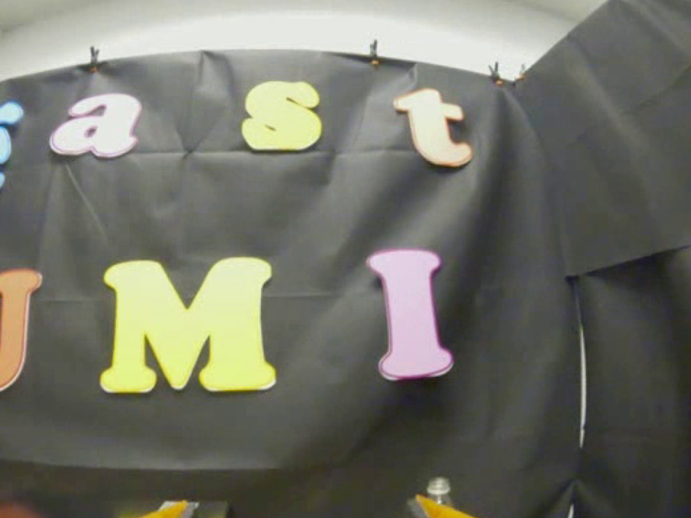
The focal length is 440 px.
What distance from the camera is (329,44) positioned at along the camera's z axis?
1190 mm

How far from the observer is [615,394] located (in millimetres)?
753

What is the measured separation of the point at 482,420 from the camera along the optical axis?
824 millimetres

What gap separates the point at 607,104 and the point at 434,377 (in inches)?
33.69

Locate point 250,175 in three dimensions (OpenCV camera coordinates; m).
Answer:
(-0.207, -0.222, 0.942)

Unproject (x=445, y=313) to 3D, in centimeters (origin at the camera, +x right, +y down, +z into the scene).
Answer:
(21.4, 12.5, 88.7)

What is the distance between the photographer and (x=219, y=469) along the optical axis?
675mm

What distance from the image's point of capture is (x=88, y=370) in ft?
2.276

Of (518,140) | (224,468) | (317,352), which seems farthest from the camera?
(518,140)

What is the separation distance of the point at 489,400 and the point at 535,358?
15.8 centimetres

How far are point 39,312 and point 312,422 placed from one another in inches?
24.70

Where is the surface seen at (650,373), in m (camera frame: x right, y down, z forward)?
(0.629, 0.215, 0.671)

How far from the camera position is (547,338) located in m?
0.902

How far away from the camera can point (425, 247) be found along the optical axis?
946 millimetres

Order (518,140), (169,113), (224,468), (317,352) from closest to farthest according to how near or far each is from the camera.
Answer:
1. (224,468)
2. (317,352)
3. (169,113)
4. (518,140)

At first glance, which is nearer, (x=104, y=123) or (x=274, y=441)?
(x=274, y=441)

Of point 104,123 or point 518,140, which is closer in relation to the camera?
point 104,123

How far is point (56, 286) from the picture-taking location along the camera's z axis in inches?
29.36

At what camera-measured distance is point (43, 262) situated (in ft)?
2.489

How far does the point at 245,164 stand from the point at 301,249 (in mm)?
270

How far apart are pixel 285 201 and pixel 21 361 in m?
0.693

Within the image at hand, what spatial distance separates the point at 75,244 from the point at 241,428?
0.573 m
